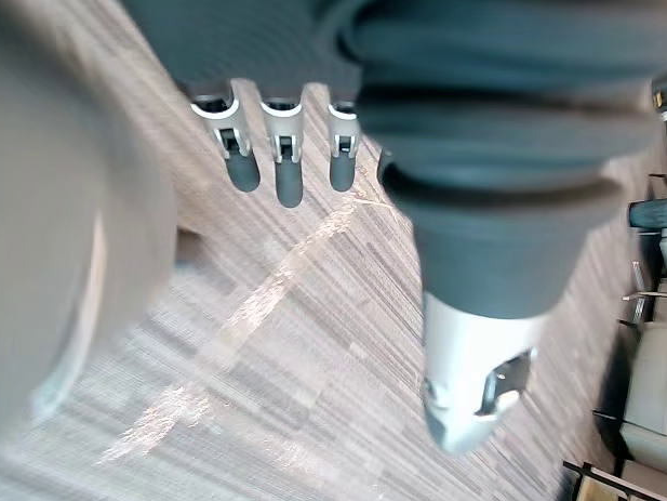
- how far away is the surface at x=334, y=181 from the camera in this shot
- 16.9 centimeters
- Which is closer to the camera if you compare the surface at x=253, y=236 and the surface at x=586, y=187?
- the surface at x=586, y=187
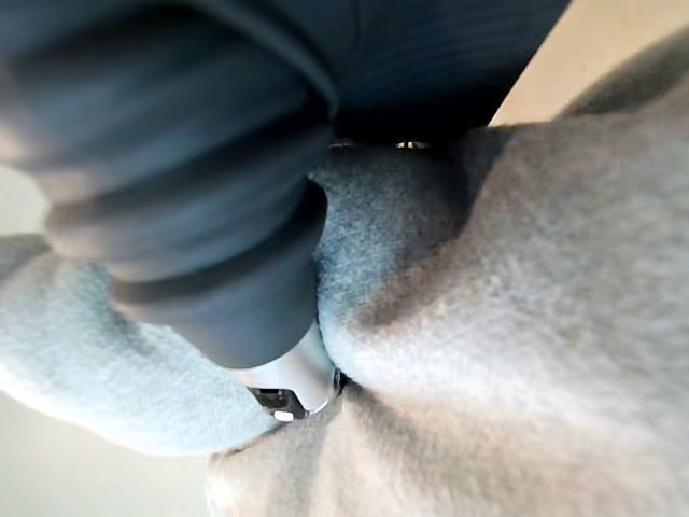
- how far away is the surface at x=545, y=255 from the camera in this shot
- 6.4 centimeters
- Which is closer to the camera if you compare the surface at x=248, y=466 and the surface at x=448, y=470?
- the surface at x=448, y=470
